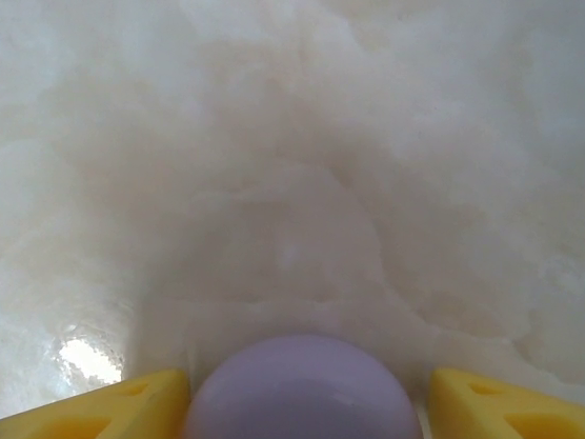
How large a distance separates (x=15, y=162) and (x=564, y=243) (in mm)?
119

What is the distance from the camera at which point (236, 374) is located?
77 millimetres

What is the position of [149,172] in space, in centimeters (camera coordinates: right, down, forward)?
(-3.0, -1.0, 8.8)

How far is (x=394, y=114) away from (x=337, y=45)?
1.8 cm

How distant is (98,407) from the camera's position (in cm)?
7.2

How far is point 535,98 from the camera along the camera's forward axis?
3.34 inches

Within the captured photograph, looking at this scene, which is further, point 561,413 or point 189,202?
point 189,202

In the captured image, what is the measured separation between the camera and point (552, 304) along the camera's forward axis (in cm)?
8.9

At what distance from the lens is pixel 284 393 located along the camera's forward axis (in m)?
0.074

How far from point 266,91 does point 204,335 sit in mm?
54

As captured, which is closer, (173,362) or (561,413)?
(561,413)

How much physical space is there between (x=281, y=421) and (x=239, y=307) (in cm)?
2.7

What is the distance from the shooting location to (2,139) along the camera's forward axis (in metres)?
0.088

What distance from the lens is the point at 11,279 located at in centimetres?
9.2

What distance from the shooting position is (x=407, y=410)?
0.077 metres

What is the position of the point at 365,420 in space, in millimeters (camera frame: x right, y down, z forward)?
(13, 36, 73)

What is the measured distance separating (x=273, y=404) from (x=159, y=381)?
0.081 feet

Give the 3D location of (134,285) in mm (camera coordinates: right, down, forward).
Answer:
(-35, 15, 91)

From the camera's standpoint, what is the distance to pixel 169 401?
82 mm

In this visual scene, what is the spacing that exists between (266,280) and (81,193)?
0.044 meters

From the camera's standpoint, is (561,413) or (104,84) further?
(104,84)
